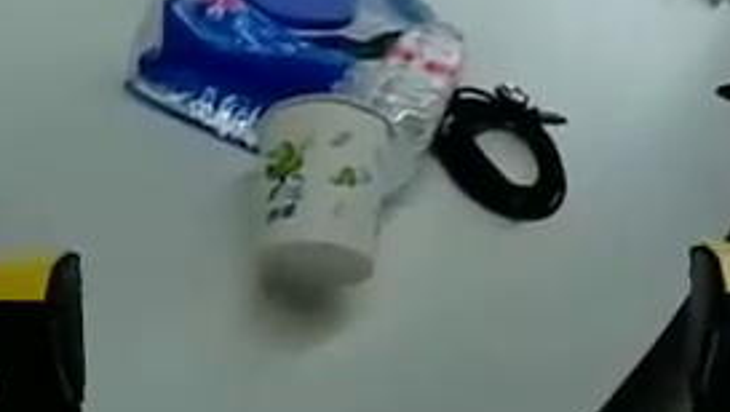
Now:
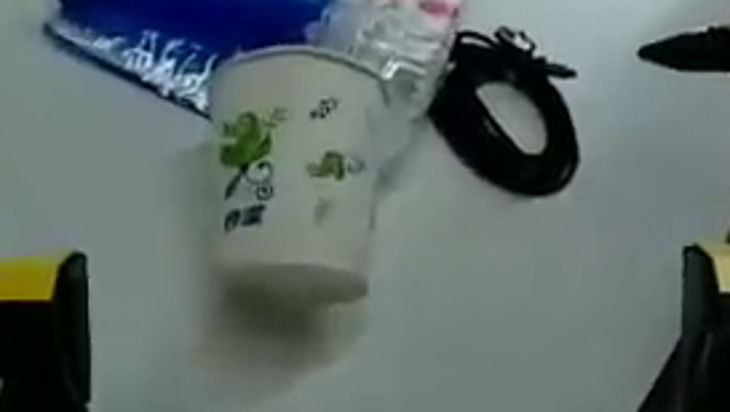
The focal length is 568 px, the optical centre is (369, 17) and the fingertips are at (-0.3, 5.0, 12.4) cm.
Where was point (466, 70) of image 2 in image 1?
[466, 121]
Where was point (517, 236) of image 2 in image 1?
[509, 252]
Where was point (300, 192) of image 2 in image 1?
[323, 195]
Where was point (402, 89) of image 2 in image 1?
[409, 131]
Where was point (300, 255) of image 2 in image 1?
[322, 236]
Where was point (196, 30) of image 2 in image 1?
[246, 87]
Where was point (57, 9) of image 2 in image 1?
[136, 70]
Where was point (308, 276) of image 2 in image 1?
[328, 255]
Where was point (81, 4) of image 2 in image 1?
[155, 65]
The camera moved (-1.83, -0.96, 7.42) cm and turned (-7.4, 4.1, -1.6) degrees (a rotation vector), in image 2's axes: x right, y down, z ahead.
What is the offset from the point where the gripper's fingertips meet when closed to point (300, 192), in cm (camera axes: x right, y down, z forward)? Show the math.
Match in image 1: (323, 195)
Lens distortion: small
Corrected for the turn = (323, 195) rotated by (7.4, -4.1, 1.6) degrees = (280, 116)
Disparity in y = 116 − 192 = -76 px
Pixels from centre = 116 − 17 = 99 px
Depth = (focal length × move down − pixels from centre × move ahead) / disparity = (568 × (-0.96) − 99 × 7.42) / (-76) = (-545.28 − 734.58) / (-76) = -1279.86 / (-76) = 16.8 cm
Right of the camera ≈ -2.1 cm
Down from the camera ≈ 5.4 cm
From the fingertips = (right, down, depth) − fingertips = (-2.1, 5.4, 16.8) − (-0.3, 5.0, 12.4) = (-1.8, 0.4, 4.4) cm
Between the fingers? no
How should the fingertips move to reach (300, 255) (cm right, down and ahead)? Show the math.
Match in image 1: (322, 236)
Lens distortion: large, but it has little effect on this depth
Corrected for the turn = (322, 236) rotated by (7.4, -4.1, 1.6) degrees = (278, 155)
Disparity in y = 155 − 255 = -100 px
Pixels from centre = 155 − 17 = 138 px
Depth = (focal length × move down − pixels from centre × move ahead) / disparity = (568 × (-0.96) − 138 × 7.42) / (-100) = (-545.28 − 1023.96) / (-100) = -1569.24 / (-100) = 15.7 cm
Right of the camera ≈ -2.0 cm
Down from the camera ≈ 7.0 cm
From the fingertips = (right, down, depth) − fingertips = (-2.0, 7.0, 15.7) − (-0.3, 5.0, 12.4) = (-1.7, 2.0, 3.3) cm
Between the fingers? no
